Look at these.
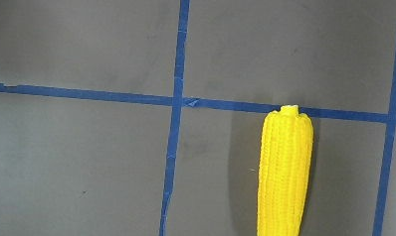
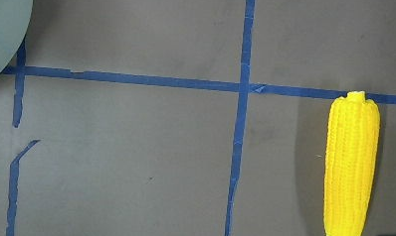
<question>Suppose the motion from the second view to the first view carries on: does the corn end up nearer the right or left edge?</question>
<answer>left</answer>
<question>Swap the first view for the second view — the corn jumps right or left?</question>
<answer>right</answer>
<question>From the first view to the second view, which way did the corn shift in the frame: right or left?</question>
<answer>right</answer>
